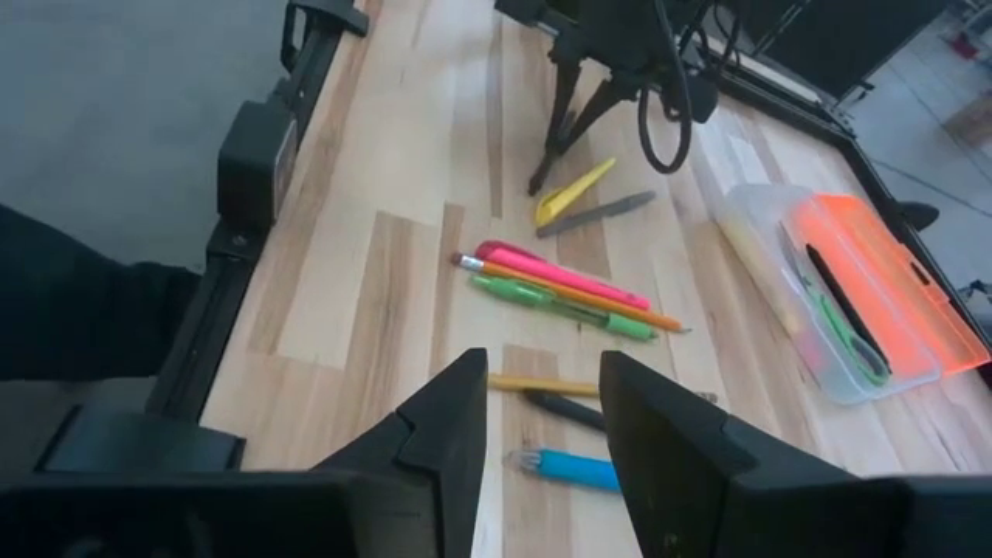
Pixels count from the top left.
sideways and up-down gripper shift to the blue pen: Right: 3.0 centimetres, down: 12.9 centimetres
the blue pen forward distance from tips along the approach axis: 11.7 centimetres
